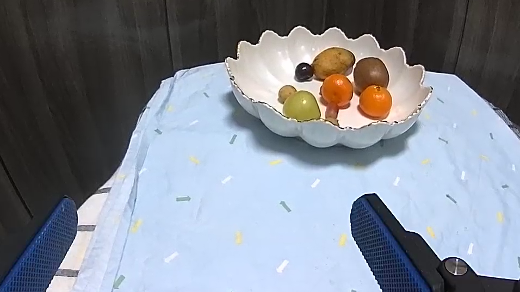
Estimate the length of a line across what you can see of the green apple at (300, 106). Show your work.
Real span ≈ 4.4 cm
Opposite edges: (283, 106), (319, 106)
Span in pixels = 319 - 283 = 36 px
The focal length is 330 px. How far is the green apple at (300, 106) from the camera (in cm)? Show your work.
Distance = focal length * real span / span in pixels = 330 * 4.4 / 36 = 40.3 cm
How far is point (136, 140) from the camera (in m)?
0.418
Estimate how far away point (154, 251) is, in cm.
27.3
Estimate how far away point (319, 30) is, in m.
0.854
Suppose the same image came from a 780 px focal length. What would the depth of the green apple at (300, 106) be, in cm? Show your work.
Distance = focal length * real span / span in pixels = 780 * 4.4 / 36 = 95.3 cm
